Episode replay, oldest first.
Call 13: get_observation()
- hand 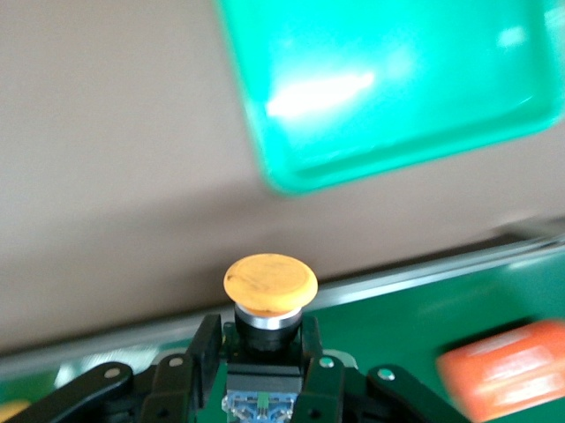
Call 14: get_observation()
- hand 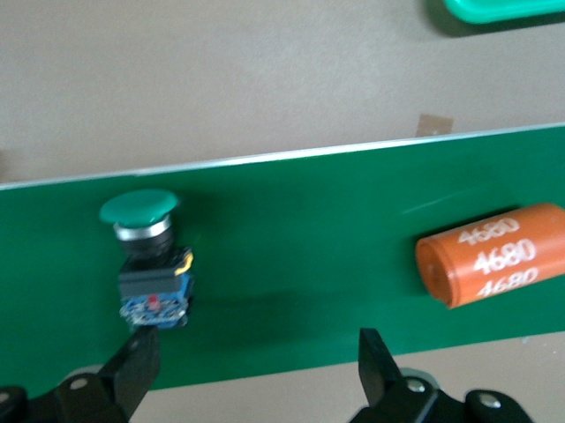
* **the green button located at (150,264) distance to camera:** 20 centimetres.
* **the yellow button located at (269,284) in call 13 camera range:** 14 centimetres.
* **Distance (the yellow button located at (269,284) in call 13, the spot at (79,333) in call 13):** 26 centimetres.
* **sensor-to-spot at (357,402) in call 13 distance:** 10 centimetres.
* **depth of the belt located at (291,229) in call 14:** 22 centimetres.
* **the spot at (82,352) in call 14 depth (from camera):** 22 centimetres.
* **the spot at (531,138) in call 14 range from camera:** 21 centimetres.
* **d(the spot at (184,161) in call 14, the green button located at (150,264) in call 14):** 10 centimetres.
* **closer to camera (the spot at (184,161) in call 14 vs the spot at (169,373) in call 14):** The spot at (169,373) in call 14.
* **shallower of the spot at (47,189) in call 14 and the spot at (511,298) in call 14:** The spot at (47,189) in call 14.
